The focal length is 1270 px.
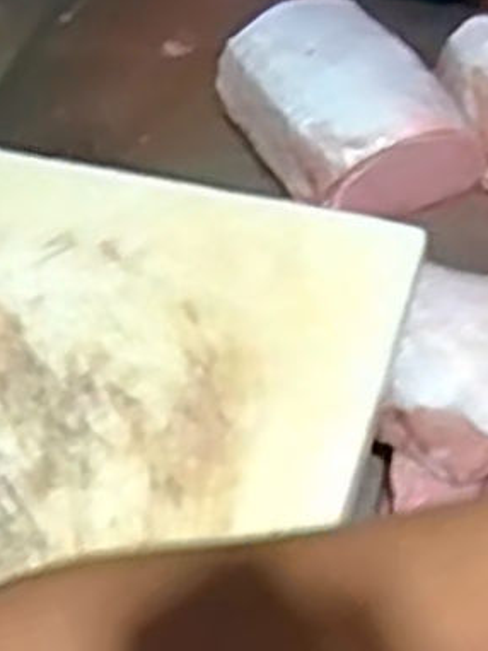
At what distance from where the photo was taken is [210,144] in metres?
0.872

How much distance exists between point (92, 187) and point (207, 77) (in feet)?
0.990

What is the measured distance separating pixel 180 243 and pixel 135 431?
0.336ft

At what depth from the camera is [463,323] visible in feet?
2.132

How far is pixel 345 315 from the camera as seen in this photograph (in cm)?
56.0

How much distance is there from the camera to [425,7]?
3.131ft

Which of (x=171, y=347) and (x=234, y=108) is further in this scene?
(x=234, y=108)

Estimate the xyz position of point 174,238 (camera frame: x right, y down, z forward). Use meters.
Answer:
(-0.032, -0.041, 0.605)

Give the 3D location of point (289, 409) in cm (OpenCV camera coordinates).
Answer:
(1.9, 3.5, 53.6)

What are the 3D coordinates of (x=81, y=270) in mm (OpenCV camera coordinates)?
(-75, -26, 602)

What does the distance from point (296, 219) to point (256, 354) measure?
0.272 feet

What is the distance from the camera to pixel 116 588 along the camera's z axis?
12.73 inches

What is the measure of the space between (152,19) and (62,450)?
0.487 metres

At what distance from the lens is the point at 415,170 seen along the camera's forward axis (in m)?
0.815

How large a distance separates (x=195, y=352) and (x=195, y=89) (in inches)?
15.02

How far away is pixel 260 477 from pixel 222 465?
16mm

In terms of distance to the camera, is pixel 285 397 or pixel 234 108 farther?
pixel 234 108

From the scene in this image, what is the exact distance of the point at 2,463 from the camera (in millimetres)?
543

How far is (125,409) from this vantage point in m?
0.551

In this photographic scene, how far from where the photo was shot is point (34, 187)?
0.633m
